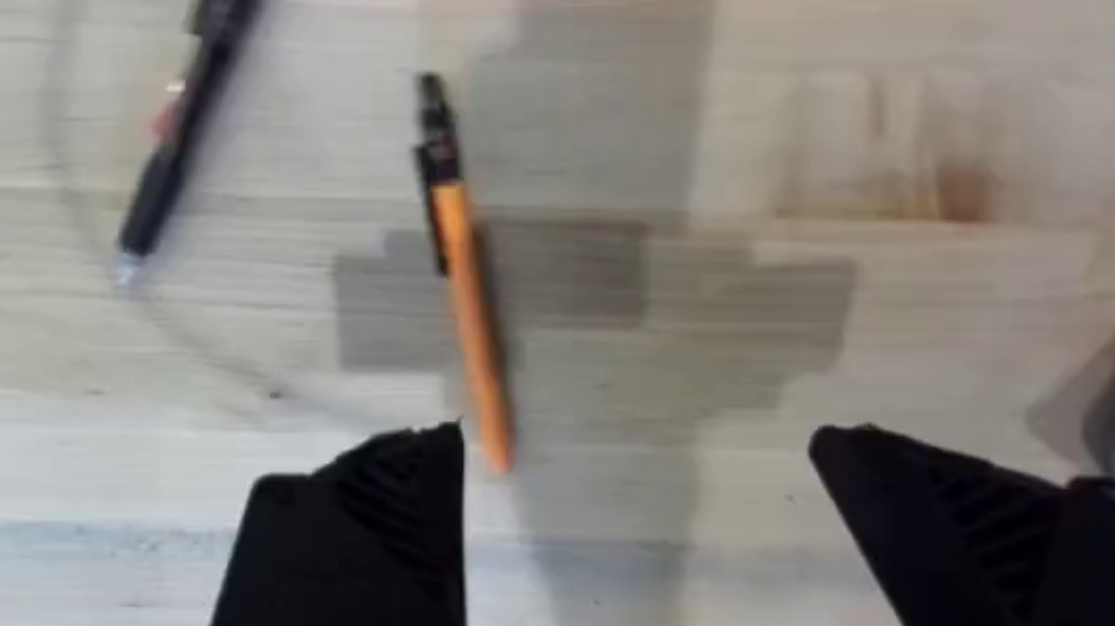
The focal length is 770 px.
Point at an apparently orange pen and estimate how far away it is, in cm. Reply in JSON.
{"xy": [437, 150], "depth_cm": 24.4}
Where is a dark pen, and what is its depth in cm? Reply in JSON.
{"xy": [180, 138], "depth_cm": 24.3}
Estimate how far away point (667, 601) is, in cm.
33.4
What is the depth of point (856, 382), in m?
0.29
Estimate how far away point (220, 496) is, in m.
0.31
